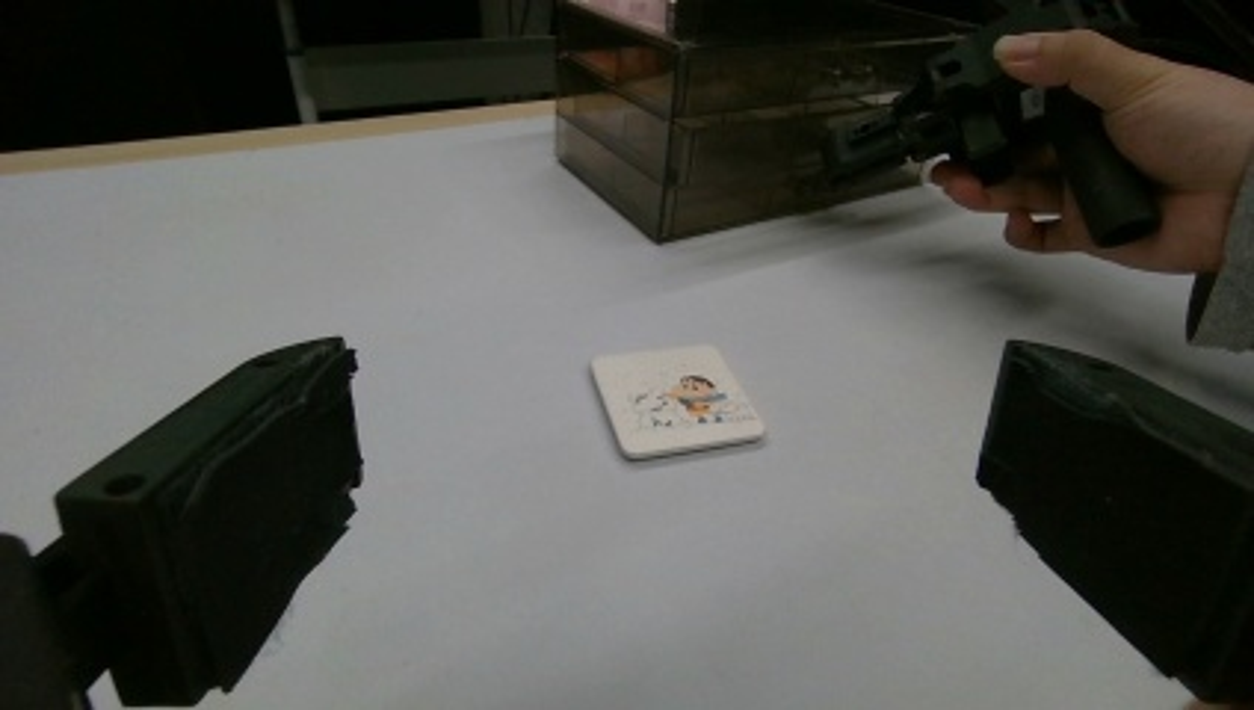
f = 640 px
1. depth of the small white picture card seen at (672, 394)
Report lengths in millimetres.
Approximately 256 millimetres.
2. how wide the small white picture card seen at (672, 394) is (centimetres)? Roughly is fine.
Approximately 6 centimetres.
